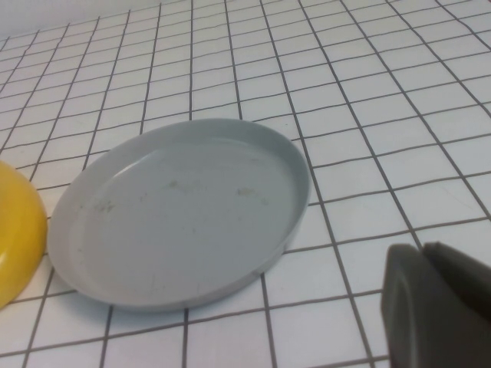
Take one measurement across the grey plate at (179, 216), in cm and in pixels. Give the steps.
Real size ≈ 18.5 cm
Edges: (52, 261), (307, 171)
Apparent size = √((307 - 52)² + (261 - 171)²) = 270 px
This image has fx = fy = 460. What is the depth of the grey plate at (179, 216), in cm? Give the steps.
Depth = focal length × real size / apparent size = 460 × 18.5 / 270 = 31.5 cm
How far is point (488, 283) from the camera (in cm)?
9.3
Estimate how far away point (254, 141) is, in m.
0.384
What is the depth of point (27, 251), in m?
0.316
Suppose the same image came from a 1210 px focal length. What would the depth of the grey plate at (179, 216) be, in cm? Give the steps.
Depth = focal length × real size / apparent size = 1210 × 18.5 / 270 = 82.9 cm
